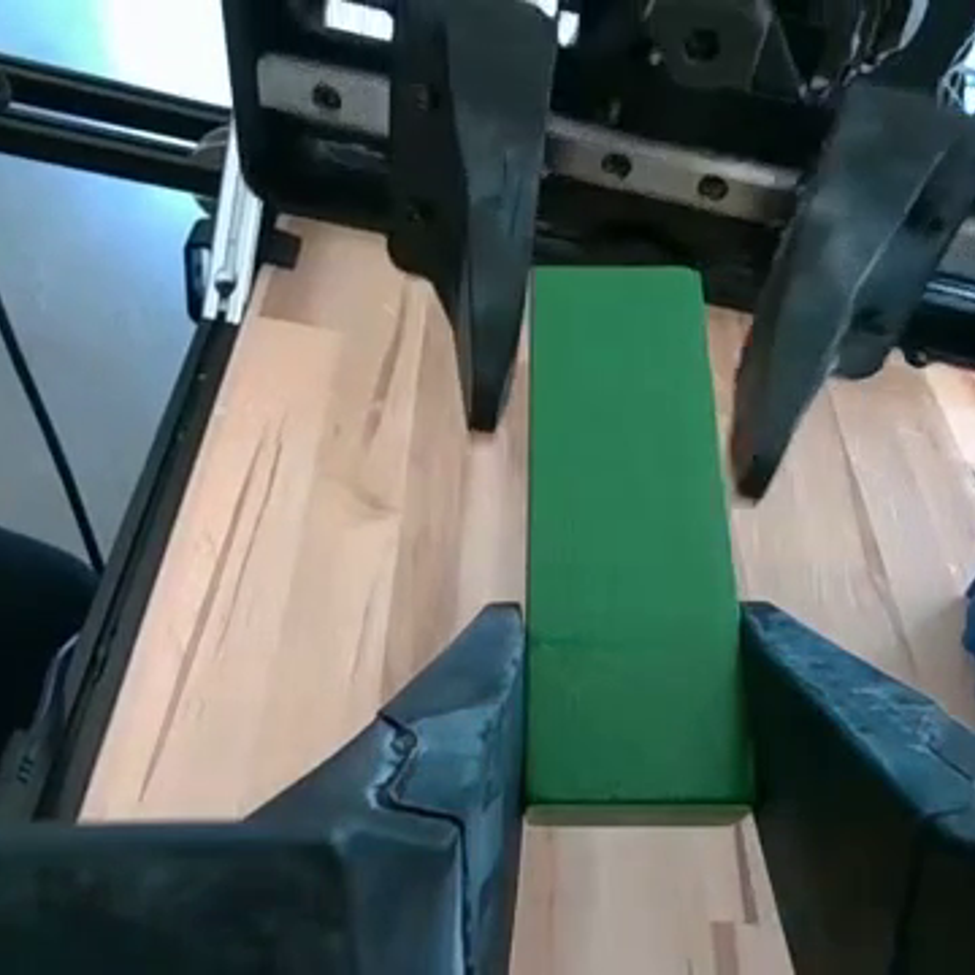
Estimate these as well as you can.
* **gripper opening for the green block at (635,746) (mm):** 23
